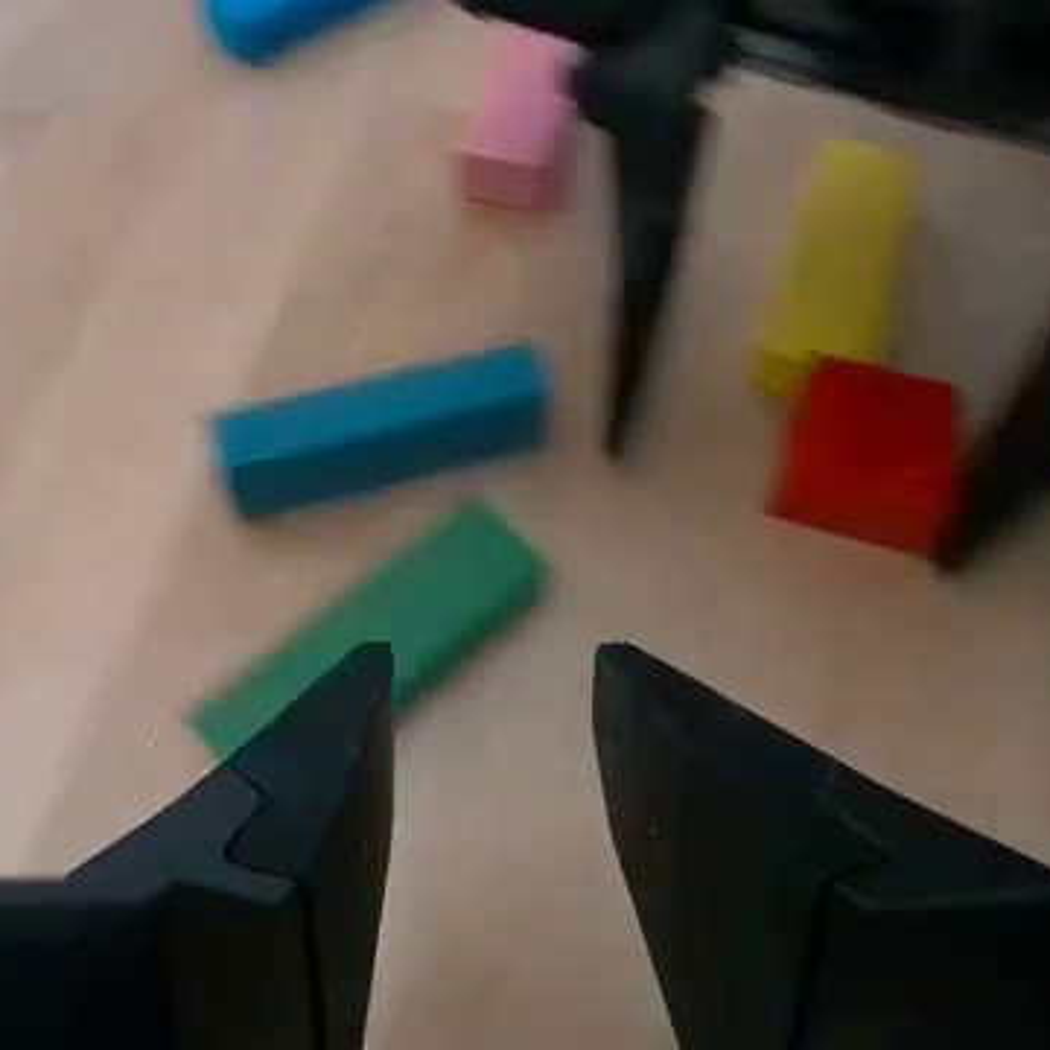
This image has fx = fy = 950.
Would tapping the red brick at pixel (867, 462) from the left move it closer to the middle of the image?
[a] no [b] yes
a
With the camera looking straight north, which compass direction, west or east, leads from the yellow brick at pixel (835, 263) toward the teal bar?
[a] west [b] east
a
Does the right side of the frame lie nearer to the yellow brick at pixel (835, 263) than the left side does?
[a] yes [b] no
a
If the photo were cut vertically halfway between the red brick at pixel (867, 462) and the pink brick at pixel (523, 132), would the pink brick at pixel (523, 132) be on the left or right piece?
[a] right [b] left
b
